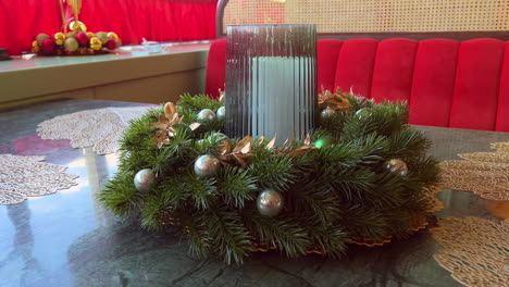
The longest visible dimension of the christmas wreath is 385 mm.
The estimated width of the glass candle holder is 113 mm.
In terms of distance to the camera, between the glass candle holder and the crochet doily at (91, 127) the larger belongs to the crochet doily.
